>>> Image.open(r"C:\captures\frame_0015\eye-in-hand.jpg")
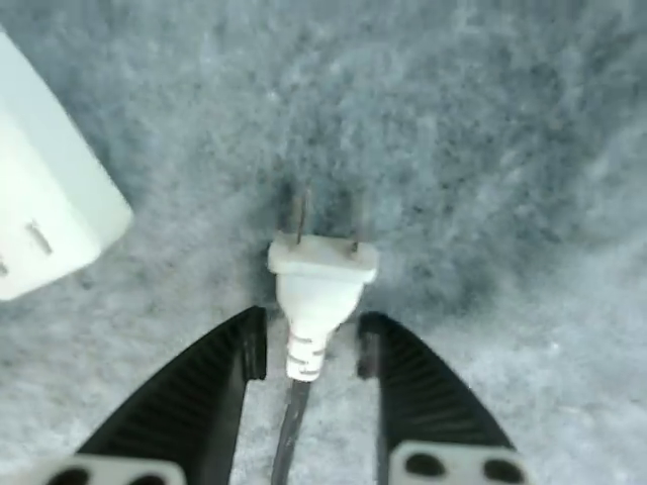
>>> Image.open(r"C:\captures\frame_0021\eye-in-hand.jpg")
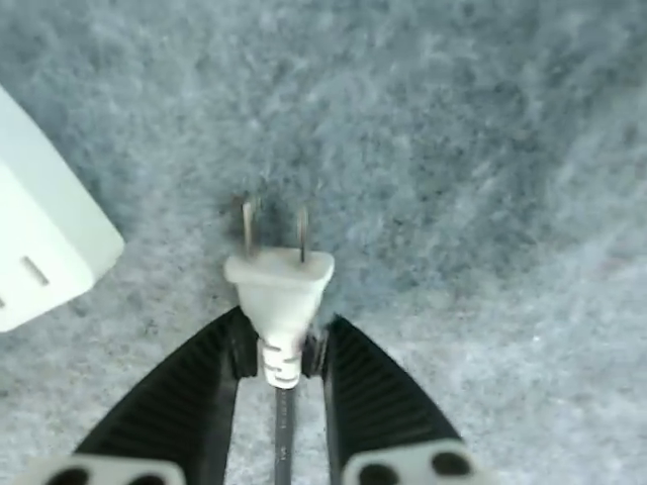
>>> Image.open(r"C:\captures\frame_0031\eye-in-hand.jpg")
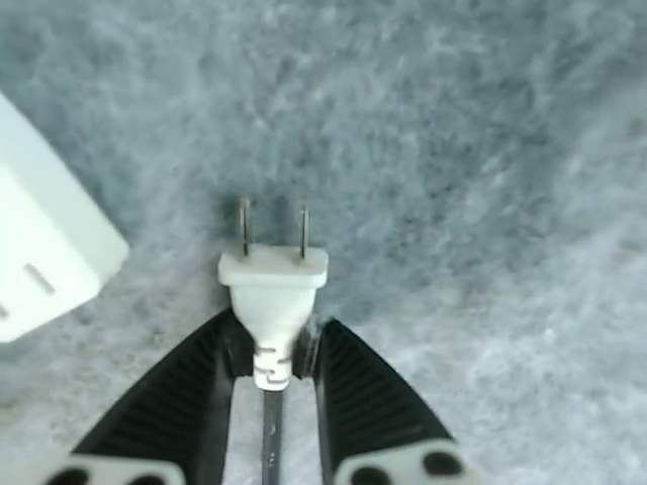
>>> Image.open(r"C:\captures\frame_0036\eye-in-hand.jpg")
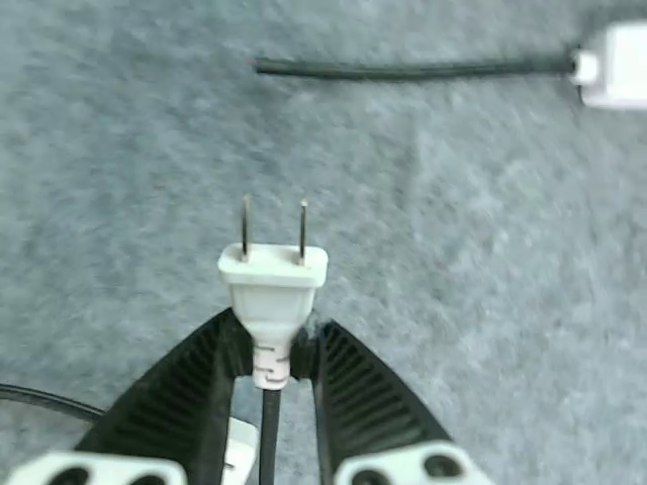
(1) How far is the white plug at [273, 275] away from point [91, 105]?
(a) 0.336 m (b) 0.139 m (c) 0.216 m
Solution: b
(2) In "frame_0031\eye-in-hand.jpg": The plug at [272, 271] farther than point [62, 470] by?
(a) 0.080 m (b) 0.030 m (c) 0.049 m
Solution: b
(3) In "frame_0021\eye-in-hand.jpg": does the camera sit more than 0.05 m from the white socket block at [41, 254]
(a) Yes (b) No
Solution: a
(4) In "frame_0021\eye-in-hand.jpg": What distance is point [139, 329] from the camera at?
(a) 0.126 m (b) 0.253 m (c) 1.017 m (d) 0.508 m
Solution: a
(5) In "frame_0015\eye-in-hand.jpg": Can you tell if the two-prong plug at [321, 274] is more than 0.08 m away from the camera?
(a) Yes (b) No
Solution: a
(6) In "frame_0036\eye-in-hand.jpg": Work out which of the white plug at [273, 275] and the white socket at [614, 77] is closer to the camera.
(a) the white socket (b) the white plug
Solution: b
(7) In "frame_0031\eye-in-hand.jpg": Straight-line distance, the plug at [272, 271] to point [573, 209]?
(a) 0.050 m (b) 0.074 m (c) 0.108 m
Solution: b
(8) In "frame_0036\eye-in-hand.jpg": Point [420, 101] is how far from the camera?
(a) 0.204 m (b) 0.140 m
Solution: a
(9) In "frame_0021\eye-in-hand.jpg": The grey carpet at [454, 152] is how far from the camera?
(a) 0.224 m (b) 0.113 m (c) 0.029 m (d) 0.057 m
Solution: b
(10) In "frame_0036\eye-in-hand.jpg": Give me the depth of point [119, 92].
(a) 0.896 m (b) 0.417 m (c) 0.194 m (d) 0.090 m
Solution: c
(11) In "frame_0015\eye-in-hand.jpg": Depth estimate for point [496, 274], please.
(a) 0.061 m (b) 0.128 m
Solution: b
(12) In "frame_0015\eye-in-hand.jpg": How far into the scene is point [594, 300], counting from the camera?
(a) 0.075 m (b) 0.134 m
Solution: b
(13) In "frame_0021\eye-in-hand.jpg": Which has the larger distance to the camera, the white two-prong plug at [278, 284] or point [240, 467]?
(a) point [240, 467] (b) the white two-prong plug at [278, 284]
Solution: a
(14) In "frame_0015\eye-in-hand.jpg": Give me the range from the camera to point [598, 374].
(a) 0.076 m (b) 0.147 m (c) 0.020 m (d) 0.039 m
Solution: b
